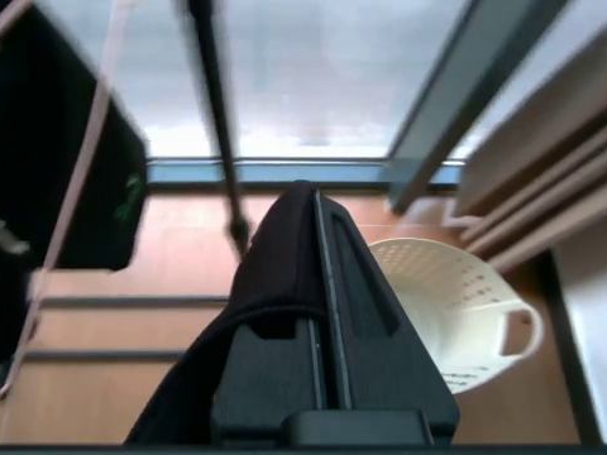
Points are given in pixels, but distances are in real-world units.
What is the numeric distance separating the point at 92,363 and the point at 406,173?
1.166m

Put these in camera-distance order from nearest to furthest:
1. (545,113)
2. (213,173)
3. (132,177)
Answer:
(132,177) < (545,113) < (213,173)

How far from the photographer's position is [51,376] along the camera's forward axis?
3.981 ft

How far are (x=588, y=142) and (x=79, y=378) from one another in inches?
59.00

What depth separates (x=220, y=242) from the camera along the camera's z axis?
141.1 centimetres

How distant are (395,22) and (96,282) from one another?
46.50 inches

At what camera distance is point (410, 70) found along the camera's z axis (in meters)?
1.183

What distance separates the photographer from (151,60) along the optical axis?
3.566ft

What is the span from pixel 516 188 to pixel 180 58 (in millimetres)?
1015

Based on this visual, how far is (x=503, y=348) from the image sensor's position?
1.081 m

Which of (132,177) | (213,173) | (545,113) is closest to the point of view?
(132,177)

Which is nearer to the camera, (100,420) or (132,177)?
(132,177)

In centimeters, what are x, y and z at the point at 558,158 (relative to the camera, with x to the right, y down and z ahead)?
(62.7, -17.0, 104.8)

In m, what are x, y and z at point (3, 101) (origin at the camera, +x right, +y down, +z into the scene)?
(-0.300, -0.126, 0.391)

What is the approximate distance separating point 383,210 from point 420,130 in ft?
1.223

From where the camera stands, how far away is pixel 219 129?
33.5 centimetres

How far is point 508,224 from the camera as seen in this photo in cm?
125.6

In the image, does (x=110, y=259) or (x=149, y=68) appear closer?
(x=110, y=259)

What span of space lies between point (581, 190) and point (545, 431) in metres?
0.725

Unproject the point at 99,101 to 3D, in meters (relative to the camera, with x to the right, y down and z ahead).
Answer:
(-0.264, -0.163, 0.518)

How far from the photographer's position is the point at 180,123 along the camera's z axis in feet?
4.371

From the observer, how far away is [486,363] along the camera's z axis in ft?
3.305

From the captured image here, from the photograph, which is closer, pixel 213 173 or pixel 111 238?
pixel 111 238
